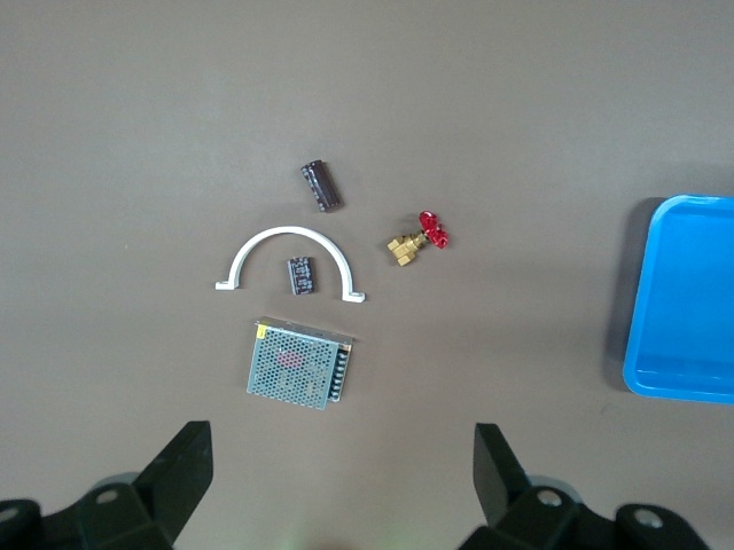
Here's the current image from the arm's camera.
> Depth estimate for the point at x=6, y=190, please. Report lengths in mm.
Roughly 607 mm.
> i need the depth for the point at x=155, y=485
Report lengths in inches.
4.5 in.
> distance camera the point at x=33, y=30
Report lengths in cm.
57.1 cm, roughly.
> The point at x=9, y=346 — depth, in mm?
Depth: 644 mm.
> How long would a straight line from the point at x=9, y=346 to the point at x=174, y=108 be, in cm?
Roughly 42.7 cm.
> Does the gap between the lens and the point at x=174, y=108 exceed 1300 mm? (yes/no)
no
